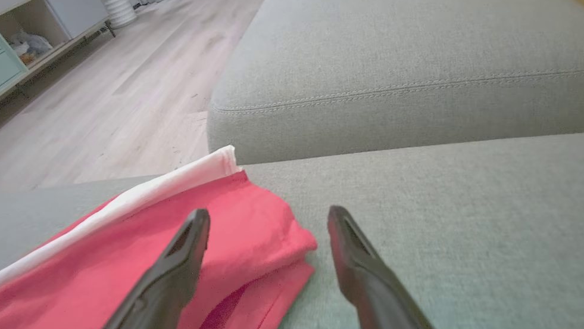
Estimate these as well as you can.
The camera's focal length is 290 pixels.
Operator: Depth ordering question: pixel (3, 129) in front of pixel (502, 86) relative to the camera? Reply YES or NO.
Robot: NO.
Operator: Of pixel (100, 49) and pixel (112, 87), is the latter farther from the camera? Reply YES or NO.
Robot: NO.
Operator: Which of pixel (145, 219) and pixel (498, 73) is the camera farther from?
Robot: Pixel (498, 73).
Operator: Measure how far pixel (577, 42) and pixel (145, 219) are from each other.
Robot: 490 mm.
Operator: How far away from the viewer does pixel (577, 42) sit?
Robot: 359 mm.
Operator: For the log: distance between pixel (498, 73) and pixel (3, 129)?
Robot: 2261 mm.
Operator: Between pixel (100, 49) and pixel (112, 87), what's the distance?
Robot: 1030 mm.
